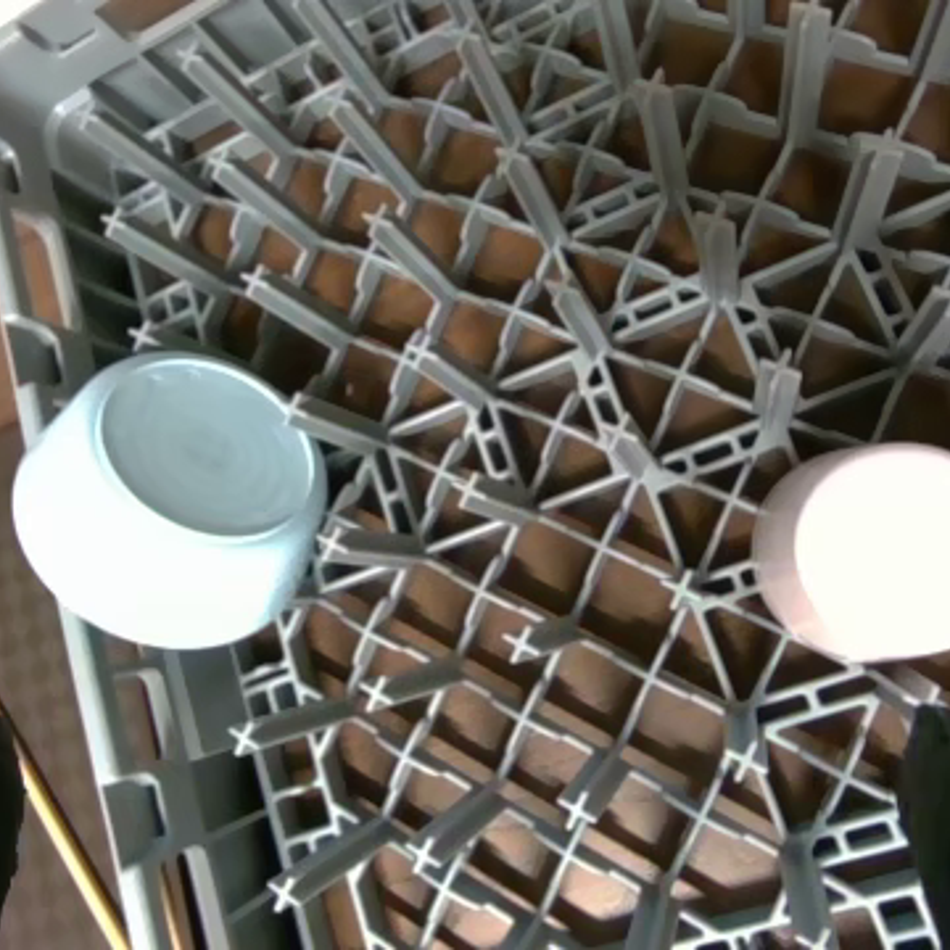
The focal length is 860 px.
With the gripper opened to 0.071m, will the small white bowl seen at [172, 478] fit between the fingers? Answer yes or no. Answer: no
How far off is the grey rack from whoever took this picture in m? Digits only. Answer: 0.367
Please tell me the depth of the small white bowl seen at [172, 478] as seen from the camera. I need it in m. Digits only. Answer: 0.296
